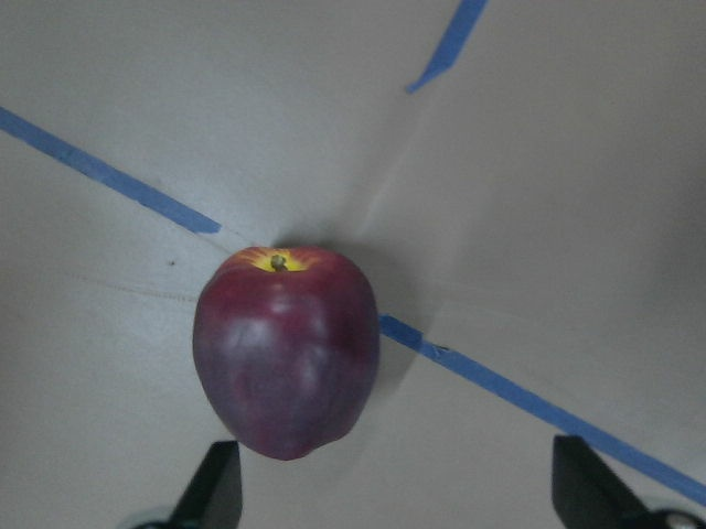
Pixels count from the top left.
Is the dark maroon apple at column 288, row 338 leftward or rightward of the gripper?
left
